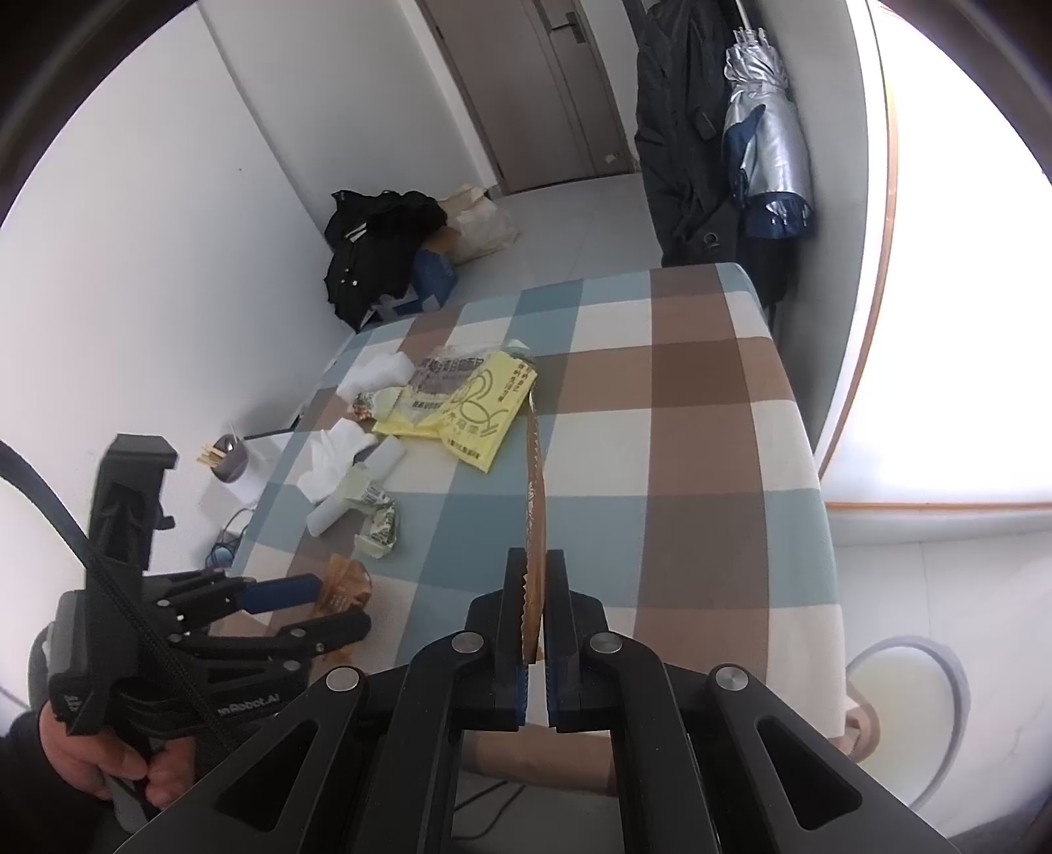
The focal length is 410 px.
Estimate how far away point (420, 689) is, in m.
0.063
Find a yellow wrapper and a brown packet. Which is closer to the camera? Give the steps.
Yellow wrapper: pixel (473, 422), depth ~ 27.0 cm
Brown packet: pixel (345, 582), depth ~ 20.7 cm
Comparison: 20.7 < 27.0
Closer to the camera: brown packet
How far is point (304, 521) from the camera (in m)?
0.293
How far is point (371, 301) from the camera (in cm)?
107.0
